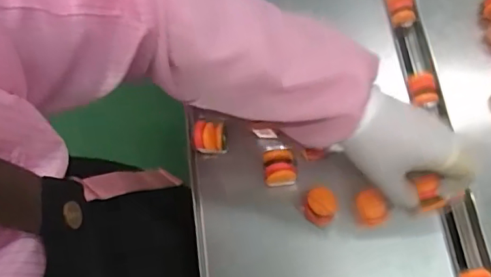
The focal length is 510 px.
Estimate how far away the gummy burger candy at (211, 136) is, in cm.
50.3
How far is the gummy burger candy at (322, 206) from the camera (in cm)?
48.1
